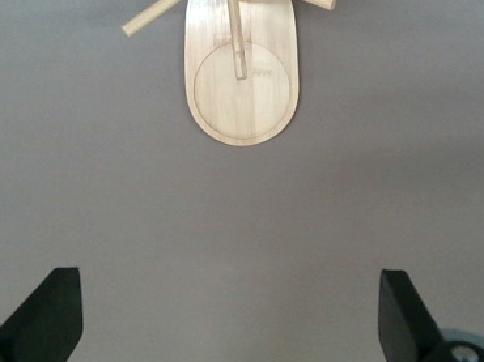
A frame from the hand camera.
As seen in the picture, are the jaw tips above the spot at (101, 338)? Yes
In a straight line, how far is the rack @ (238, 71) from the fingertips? About 28.9cm
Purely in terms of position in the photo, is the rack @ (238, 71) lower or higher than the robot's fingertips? Higher
